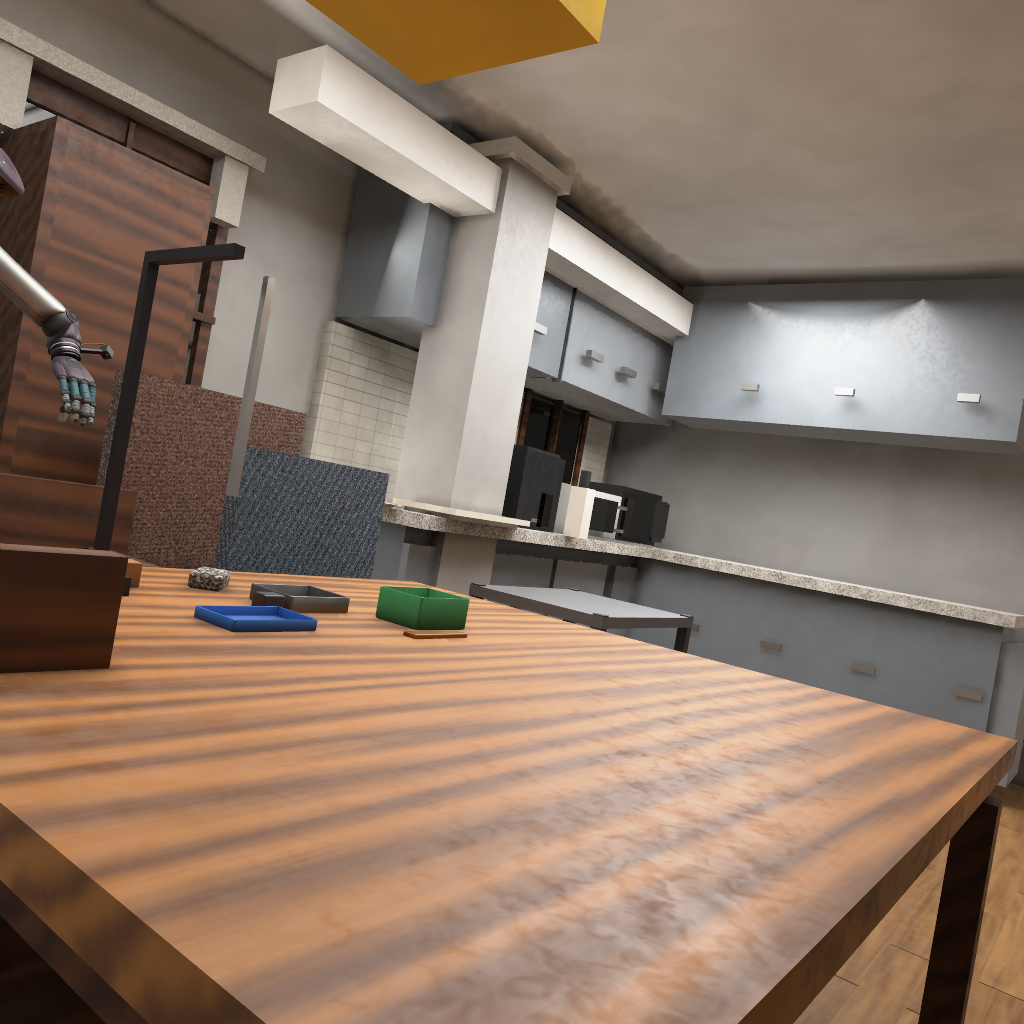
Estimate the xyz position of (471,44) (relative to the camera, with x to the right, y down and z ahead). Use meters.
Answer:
(-0.085, -0.983, 1.763)

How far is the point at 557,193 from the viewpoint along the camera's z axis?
4.034 meters

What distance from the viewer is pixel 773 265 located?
491.6 centimetres

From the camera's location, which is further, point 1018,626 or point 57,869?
point 1018,626

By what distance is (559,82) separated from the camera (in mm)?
3278

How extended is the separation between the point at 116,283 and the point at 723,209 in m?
2.890

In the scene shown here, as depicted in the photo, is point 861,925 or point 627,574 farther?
point 627,574

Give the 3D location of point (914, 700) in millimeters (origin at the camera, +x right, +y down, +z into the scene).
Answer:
(2050, 960, 4271)

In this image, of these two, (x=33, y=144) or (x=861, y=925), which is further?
(x=33, y=144)

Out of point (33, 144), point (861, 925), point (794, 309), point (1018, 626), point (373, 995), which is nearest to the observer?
point (373, 995)

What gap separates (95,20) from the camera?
3.075 meters

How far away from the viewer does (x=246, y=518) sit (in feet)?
7.806

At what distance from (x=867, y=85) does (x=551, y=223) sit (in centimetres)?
152.4

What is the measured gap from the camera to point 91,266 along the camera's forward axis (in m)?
2.703

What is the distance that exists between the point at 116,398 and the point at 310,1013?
2520 millimetres

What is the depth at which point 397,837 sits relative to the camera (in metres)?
0.686

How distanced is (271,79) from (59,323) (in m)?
2.328

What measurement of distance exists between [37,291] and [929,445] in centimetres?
453.6

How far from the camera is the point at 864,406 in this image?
4682 mm

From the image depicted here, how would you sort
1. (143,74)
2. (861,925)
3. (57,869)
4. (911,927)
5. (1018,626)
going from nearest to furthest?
1. (57,869)
2. (861,925)
3. (911,927)
4. (143,74)
5. (1018,626)

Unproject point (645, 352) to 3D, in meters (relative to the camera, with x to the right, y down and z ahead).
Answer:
(0.869, -1.038, 5.457)

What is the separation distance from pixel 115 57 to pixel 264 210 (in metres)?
0.791

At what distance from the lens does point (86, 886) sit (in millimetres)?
541
